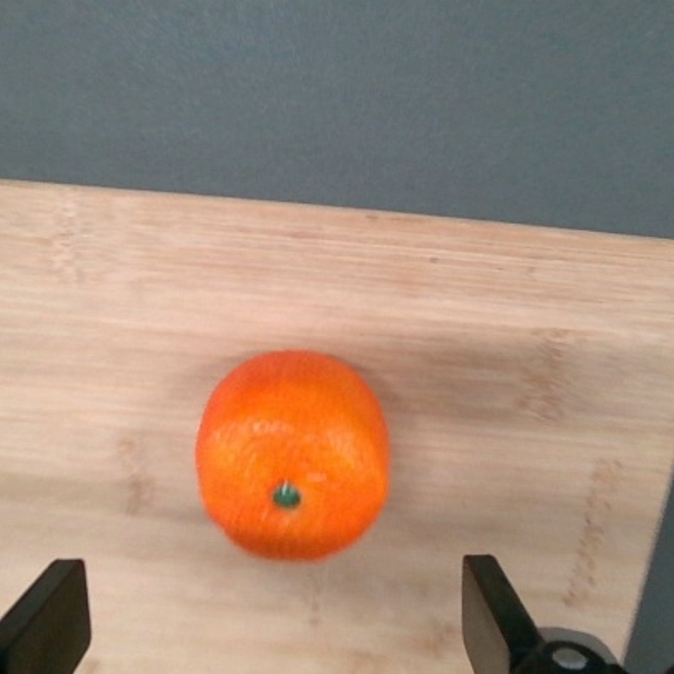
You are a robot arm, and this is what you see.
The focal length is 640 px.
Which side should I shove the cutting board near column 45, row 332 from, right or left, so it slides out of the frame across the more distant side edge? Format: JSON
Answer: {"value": "left"}
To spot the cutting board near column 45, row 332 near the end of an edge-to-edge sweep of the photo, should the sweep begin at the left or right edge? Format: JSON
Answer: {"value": "right"}
